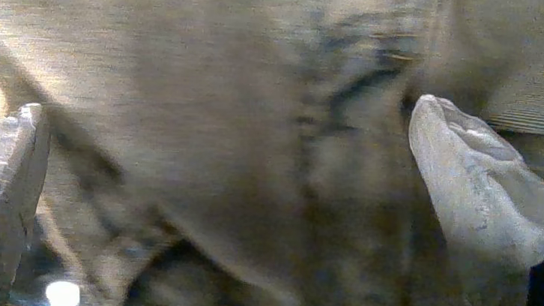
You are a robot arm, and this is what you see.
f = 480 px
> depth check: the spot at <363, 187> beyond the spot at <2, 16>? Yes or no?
yes
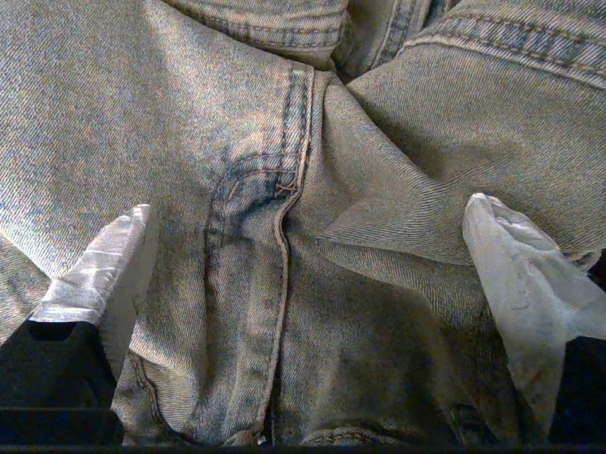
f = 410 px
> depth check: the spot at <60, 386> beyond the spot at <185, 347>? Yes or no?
no
